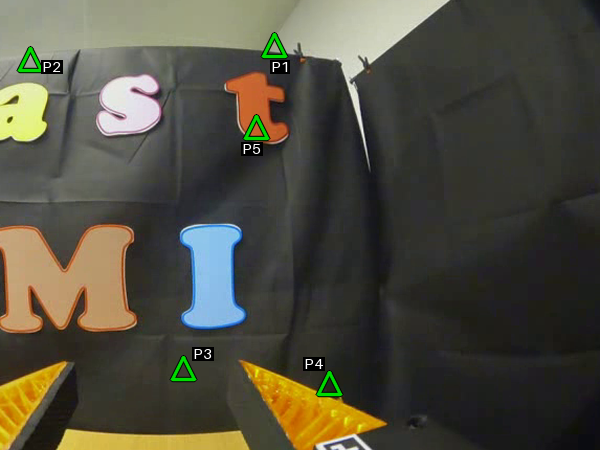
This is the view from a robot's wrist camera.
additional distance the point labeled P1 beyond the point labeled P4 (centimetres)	127.6
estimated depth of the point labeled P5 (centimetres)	98.3
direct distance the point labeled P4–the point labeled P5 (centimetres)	84.4
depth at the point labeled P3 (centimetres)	73.5
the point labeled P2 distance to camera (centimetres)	78.9
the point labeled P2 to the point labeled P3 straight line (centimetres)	123.3
